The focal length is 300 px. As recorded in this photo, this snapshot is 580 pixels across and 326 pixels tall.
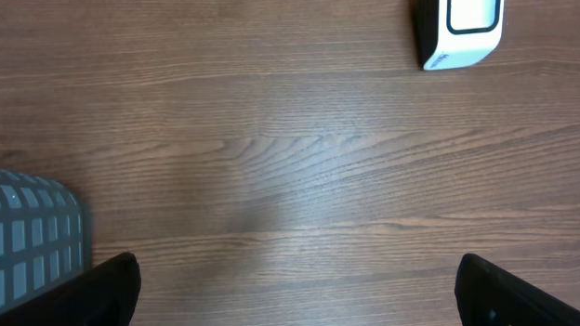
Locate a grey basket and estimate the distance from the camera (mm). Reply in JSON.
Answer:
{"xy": [32, 238], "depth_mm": 267}

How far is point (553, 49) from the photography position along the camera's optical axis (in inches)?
18.04

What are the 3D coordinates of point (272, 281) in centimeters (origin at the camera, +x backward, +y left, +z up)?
(-39.4, 2.3, -15.5)

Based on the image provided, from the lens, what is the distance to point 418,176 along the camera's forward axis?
16.64 inches

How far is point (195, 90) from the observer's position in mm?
408

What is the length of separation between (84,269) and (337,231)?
0.315 metres

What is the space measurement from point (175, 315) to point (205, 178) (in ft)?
0.579

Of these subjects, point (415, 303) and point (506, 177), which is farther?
point (506, 177)

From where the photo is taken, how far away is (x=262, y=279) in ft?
1.290

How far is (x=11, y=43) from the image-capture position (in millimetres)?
394

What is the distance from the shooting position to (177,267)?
38.6 cm

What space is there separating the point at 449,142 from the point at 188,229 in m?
0.382

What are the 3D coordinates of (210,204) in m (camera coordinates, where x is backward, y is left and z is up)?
(-0.396, 0.104, -0.055)

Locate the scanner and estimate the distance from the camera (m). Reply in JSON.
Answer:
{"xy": [459, 29], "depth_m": 0.375}

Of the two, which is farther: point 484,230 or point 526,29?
point 526,29

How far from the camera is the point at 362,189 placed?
1.360 ft

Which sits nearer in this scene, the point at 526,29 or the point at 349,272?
the point at 349,272

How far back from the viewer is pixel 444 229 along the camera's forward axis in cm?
41.9

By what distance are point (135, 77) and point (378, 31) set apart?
1.137 ft
